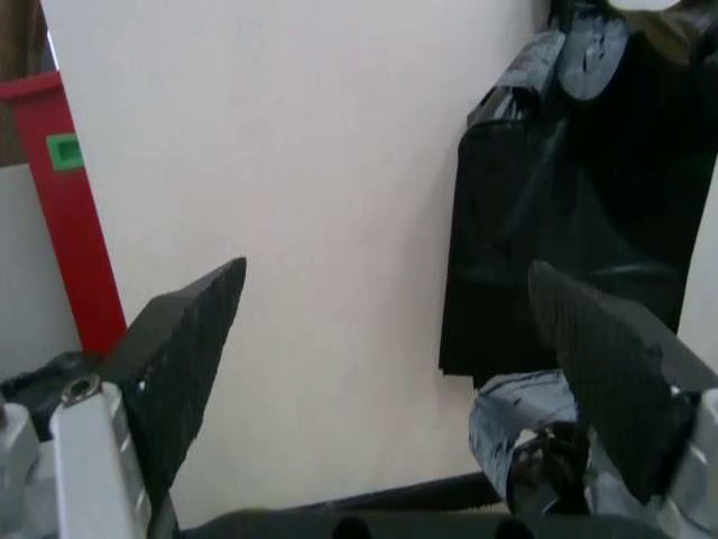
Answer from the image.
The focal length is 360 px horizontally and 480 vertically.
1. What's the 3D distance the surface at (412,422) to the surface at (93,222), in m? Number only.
0.570
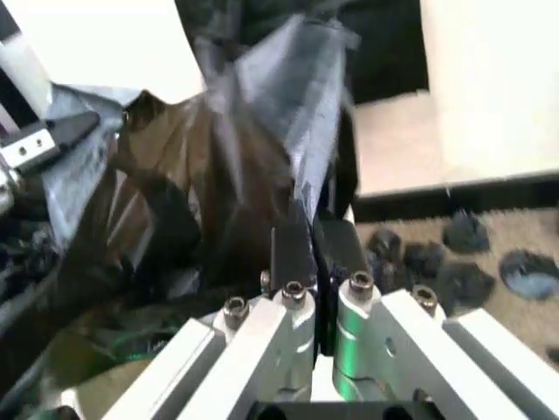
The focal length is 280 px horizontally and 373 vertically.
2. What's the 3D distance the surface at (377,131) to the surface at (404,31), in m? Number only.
0.160
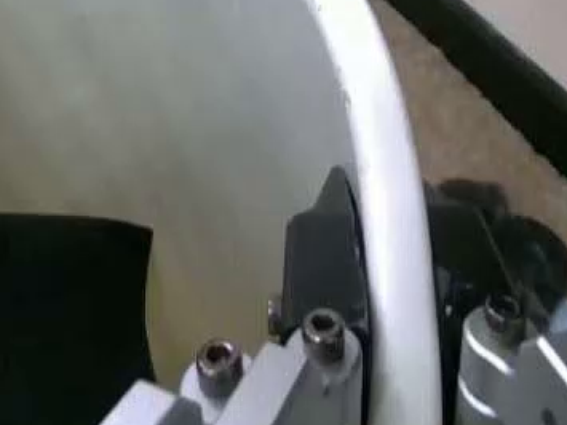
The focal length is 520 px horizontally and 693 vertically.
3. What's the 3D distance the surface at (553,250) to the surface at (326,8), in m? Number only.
0.296
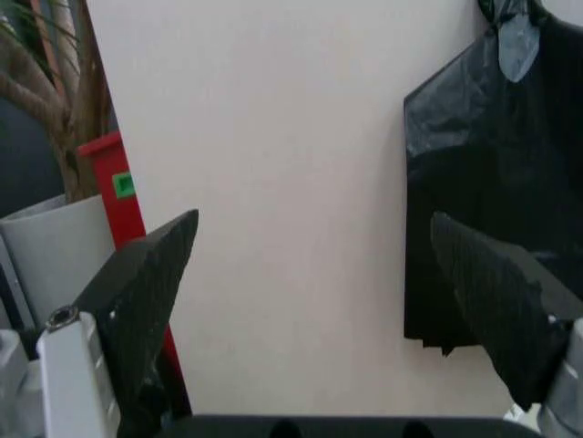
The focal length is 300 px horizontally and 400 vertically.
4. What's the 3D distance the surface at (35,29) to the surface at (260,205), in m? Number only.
0.877
